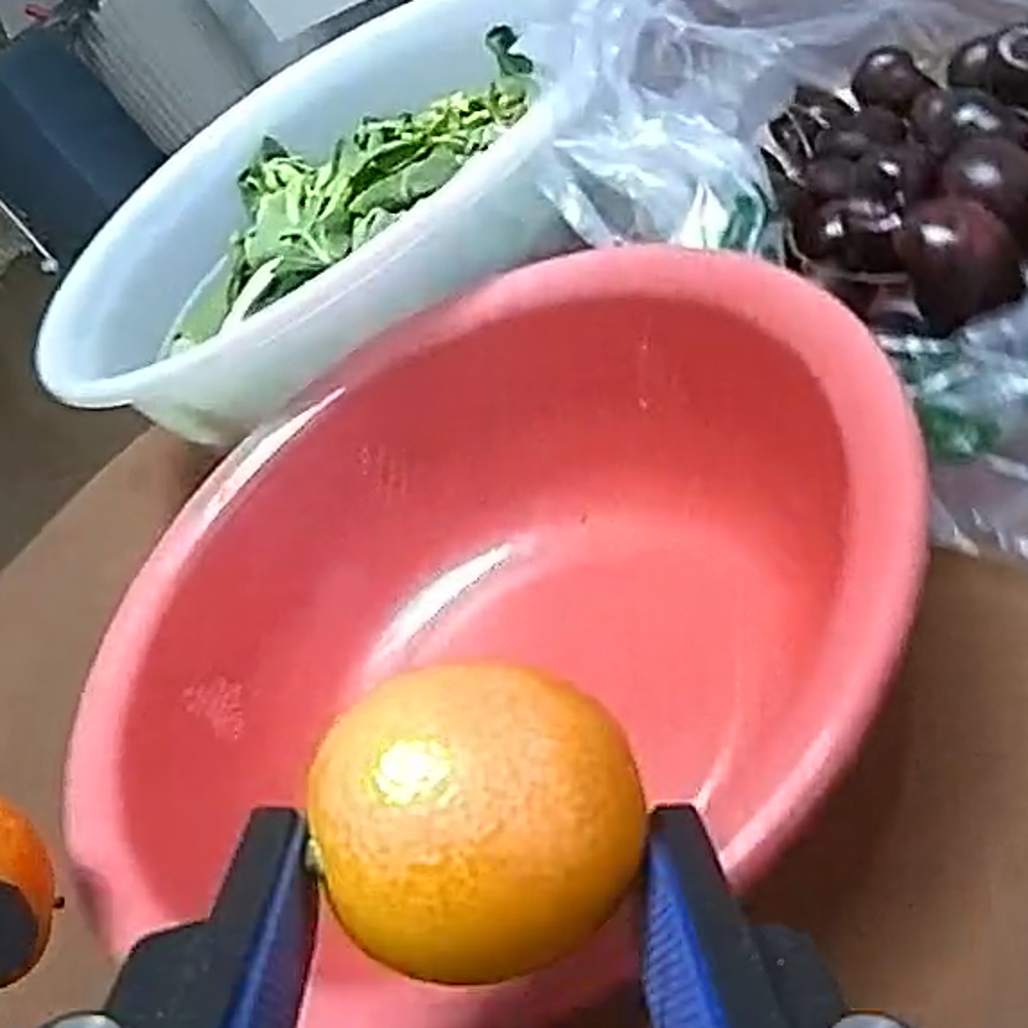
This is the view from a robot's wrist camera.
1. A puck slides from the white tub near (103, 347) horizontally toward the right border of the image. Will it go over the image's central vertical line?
yes
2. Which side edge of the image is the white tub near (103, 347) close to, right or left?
left
